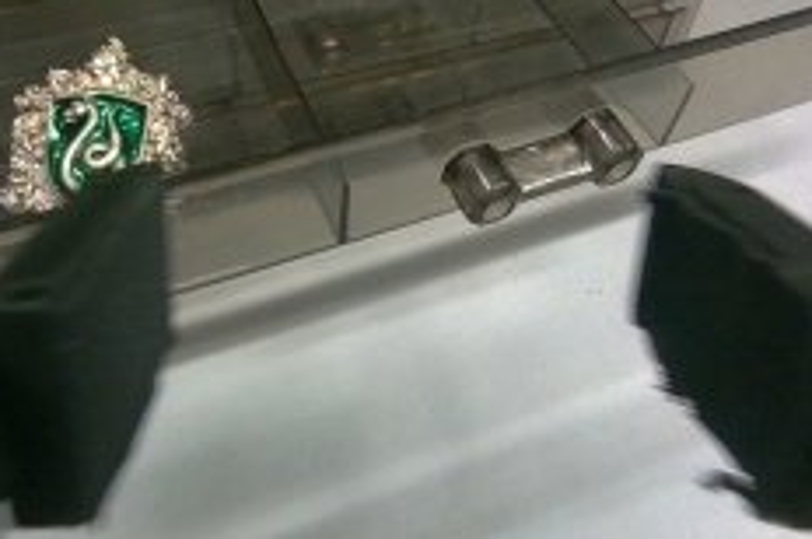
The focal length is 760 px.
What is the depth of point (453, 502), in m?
0.176
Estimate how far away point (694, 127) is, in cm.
16.0
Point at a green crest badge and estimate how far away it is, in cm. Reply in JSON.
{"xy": [103, 124], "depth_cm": 14.2}
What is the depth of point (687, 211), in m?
0.086
